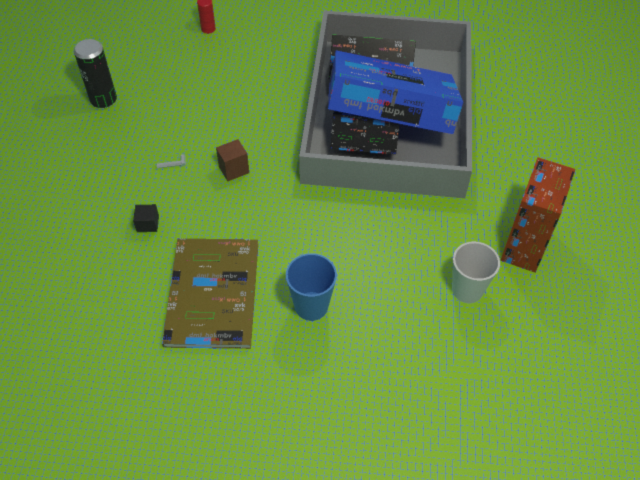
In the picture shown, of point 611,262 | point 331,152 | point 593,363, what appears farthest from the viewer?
point 331,152

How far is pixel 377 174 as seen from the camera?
53.16 inches

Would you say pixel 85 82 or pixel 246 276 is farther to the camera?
pixel 85 82

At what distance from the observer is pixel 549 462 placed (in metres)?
1.098

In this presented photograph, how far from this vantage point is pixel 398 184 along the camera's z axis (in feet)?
4.482

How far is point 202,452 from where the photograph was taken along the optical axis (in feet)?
3.619

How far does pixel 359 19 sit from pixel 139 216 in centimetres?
62.1

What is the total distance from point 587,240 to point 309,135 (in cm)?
52.4

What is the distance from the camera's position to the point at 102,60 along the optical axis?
4.654 ft

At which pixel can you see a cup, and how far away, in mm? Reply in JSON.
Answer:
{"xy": [473, 266], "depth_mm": 1253}

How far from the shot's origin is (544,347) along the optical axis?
1.205 m

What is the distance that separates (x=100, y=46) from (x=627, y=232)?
3.299ft

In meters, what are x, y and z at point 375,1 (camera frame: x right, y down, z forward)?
(0.123, -0.531, 1.701)

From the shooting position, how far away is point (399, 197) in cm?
137.8

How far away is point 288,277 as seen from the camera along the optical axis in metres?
1.174

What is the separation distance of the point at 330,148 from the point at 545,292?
0.473 m

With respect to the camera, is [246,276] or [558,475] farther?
[246,276]

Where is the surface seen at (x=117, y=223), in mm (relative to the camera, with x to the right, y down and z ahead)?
(-355, -29, 1340)
